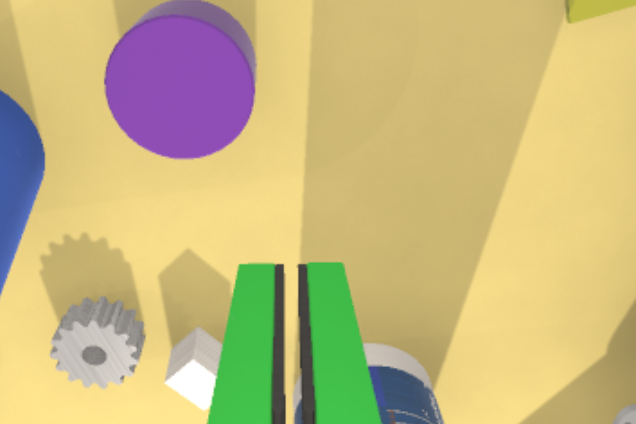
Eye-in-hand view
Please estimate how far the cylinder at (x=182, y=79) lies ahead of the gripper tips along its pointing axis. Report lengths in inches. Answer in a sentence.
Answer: The approach-axis offset between the TCP and the cylinder at (x=182, y=79) is 3.3 inches.
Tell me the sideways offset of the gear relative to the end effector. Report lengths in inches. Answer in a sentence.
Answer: I need to move sideways to line up with the gear, and the move is 3.2 inches left.
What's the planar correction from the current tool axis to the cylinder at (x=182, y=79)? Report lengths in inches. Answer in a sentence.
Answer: The gripper is lined up with the cylinder at (x=182, y=79) once it moves 1.4 inches left and 0.9 inches up.
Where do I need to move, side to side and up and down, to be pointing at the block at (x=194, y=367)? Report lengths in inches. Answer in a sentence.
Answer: Lining up the fingers on the block at (x=194, y=367) means moving them 1.6 inches left and 4.2 inches down.
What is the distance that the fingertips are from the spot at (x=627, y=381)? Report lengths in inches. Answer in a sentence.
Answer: The distance separating the spot at (x=627, y=381) from the fingertips is 9.9 inches.
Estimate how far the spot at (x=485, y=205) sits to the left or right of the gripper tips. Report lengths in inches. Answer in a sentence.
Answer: For the fingers to line up with the spot at (x=485, y=205), the hand should shift 3.3 inches right.
